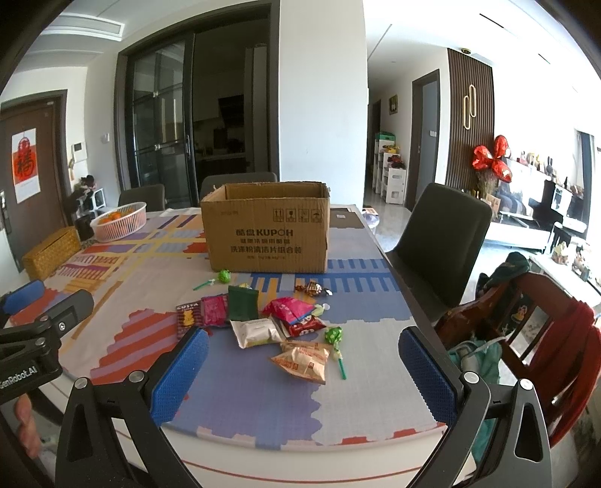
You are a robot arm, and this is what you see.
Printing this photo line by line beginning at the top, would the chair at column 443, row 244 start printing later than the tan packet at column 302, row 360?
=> No.
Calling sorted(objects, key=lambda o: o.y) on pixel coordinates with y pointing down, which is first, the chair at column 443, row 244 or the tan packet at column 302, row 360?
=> The chair.
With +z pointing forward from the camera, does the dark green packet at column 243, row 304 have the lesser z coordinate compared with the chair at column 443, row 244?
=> Yes.
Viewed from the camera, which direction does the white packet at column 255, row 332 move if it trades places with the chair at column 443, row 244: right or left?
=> Right.
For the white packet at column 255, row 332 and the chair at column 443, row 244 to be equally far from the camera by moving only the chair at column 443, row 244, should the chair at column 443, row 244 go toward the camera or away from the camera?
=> Toward the camera.
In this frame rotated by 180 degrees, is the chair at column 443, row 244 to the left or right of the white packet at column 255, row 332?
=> Left.
